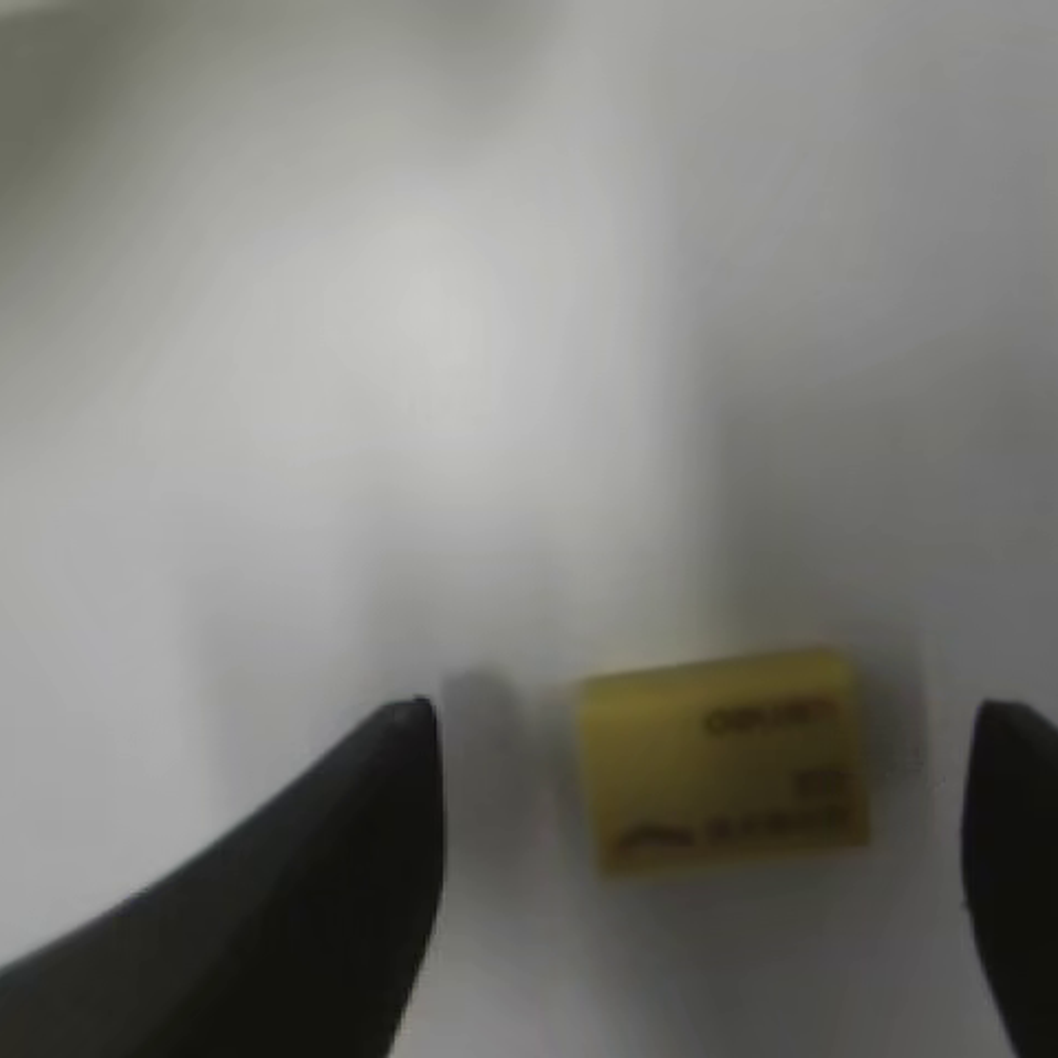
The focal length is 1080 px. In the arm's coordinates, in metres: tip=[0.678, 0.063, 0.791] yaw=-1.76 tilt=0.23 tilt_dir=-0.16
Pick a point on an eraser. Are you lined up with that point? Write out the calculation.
Eraser: at (726, 757)
Where the gripper would land: (695, 765)
Gap right in the picture ≈ 0.004 m
Gap up in the picture ≈ 0.002 m
Picture right, in the arm's axes = (cos(yaw), sin(yaw)) = (cos(-1.76), sin(-1.76)) = (-0.188, -0.982)
Picture up, in the arm's axes = (-sin(yaw), cos(yaw)) = (0.982, -0.188)
Move = gap right * picture right + gap up * picture up = 0.004 * (-0.188, -0.982) + 0.002 * (0.982, -0.188) = (0.001, -0.004) m
Goal = tip + move = (0.678, 0.063) + (0.001, -0.004) = (0.679, 0.059) m
Distance to move = sqrt(0.001^2 + (-0.004)^2) = 0.004 m
Lined up (within 0.02 m)? 0.004 < 0.02, so yes
